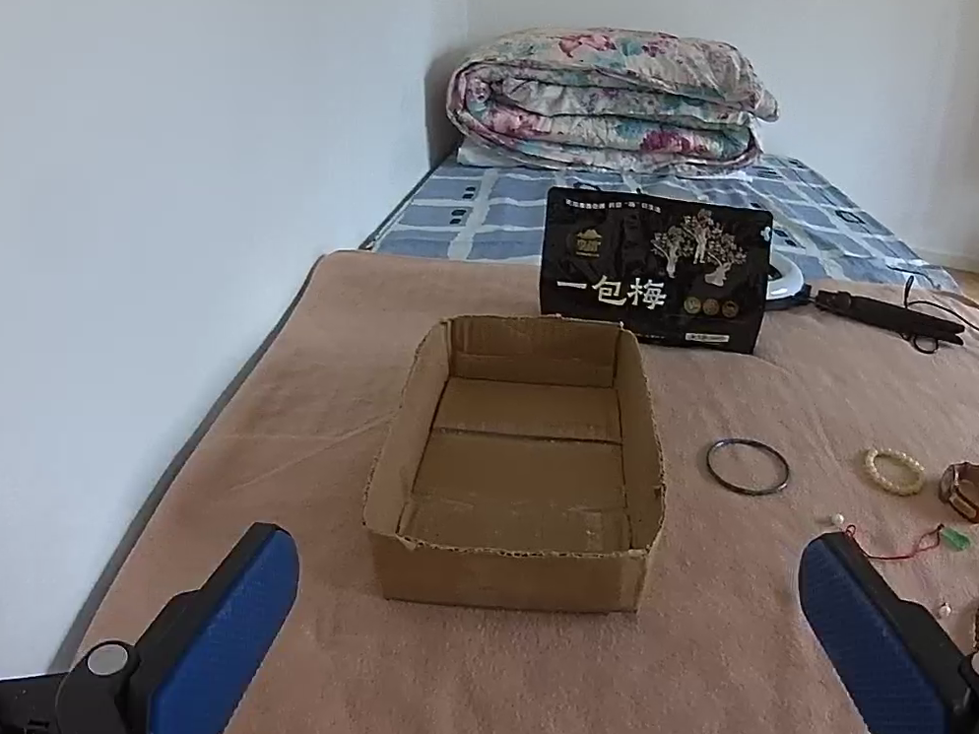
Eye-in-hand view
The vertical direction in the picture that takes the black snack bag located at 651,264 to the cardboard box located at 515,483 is down.
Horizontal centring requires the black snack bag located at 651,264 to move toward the left.
